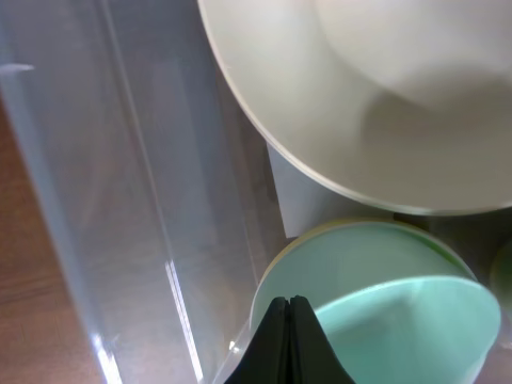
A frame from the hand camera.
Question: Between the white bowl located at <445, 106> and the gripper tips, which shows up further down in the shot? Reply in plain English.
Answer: In the shot, the gripper tips appear further down.

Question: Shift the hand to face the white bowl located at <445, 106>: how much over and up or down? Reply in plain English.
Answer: The lateral and vertical move bringing the gripper in line with the white bowl located at <445, 106> is 8.4 cm right and 3.2 cm up.

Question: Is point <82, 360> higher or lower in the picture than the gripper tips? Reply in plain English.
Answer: Point <82, 360> is lower in the picture.

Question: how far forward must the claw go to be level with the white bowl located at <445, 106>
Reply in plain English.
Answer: The along-axis distance from the fingertips to the white bowl located at <445, 106> works out to 12.1 cm.

